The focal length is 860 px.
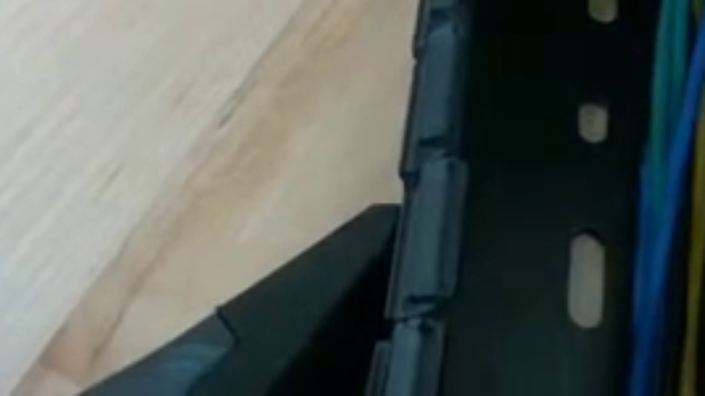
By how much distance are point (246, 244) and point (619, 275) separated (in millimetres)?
51

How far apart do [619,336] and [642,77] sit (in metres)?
0.039

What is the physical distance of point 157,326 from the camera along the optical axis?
121 millimetres

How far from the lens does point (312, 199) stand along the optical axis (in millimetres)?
125

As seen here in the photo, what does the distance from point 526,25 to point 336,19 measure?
0.101 feet

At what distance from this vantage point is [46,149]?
0.133m

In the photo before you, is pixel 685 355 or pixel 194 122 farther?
pixel 194 122

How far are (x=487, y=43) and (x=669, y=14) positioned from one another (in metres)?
0.029

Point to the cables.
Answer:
(685, 9)

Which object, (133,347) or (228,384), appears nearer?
(228,384)

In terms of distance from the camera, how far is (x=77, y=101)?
13.6cm

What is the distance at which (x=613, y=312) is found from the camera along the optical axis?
0.360ft

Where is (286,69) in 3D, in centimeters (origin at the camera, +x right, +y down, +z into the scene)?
(-1.0, -2.0, 13.4)

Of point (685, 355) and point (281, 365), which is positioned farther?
point (685, 355)

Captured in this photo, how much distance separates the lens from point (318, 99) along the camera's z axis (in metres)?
0.131

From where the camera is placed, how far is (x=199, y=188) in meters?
0.128

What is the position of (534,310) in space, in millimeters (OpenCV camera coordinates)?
(23, 14, 110)

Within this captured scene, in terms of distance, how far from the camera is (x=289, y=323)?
77mm
